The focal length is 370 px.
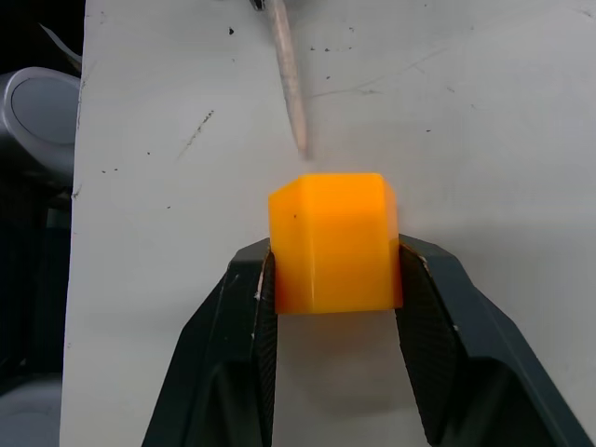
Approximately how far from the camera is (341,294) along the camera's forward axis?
7.6 cm

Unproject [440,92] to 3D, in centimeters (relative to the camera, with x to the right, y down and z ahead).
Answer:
(4.4, -4.0, 11.3)

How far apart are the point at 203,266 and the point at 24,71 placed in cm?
27.2

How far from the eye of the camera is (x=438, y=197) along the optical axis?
0.341ft

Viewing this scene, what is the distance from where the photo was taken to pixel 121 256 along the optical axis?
0.357 ft

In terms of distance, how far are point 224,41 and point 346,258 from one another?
3.66 inches

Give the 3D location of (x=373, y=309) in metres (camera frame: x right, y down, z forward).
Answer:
(0.016, 0.019, 0.076)

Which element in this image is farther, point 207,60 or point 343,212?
point 207,60

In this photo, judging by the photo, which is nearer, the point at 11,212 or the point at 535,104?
the point at 535,104

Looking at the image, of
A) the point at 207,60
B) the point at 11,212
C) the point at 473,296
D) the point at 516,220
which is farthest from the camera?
the point at 11,212

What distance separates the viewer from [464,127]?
109 mm

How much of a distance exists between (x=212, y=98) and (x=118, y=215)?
0.158ft

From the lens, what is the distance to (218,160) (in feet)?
0.373

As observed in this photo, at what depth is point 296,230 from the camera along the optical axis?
8.1 cm

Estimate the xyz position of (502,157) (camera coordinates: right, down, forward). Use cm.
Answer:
(6.0, -1.8, 10.5)

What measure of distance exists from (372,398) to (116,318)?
7.4cm

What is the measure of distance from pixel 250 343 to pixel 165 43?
11.6 cm

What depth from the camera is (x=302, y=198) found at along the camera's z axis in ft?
0.262

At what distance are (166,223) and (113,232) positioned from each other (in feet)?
0.056

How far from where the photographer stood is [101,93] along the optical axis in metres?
0.125

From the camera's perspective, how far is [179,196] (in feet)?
0.367

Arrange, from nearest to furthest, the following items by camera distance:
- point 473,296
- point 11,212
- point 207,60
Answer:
1. point 473,296
2. point 207,60
3. point 11,212

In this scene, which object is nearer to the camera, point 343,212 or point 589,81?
point 343,212
